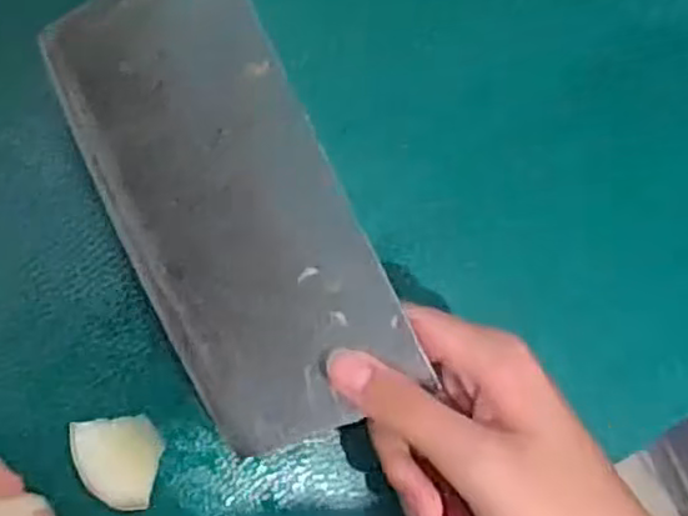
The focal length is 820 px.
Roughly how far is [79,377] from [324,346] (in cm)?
11.0

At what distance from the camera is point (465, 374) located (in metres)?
0.292

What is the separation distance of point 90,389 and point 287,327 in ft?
0.315

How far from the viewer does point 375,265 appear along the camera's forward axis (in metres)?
0.294

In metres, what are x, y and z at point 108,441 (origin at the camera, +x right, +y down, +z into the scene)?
(-0.093, 0.073, 0.314)

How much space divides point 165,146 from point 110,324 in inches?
3.45

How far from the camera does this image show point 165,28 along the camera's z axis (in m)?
0.280

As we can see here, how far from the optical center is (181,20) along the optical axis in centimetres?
27.9

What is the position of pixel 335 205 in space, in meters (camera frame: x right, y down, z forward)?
(-0.004, -0.019, 0.291)

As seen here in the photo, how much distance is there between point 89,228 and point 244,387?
0.094 metres

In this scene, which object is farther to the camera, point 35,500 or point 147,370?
point 147,370

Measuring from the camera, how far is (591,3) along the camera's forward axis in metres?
0.459

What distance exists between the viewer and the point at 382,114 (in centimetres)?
46.4

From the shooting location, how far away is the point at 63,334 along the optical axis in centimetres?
33.4

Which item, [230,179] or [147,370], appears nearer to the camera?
[230,179]

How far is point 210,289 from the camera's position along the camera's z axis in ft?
0.989

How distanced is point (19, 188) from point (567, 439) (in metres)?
0.228

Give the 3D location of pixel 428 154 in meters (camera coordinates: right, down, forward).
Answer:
(0.044, -0.058, 0.474)

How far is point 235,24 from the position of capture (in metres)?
0.278

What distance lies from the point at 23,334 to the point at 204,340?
3.47 inches

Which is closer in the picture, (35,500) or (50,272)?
(35,500)
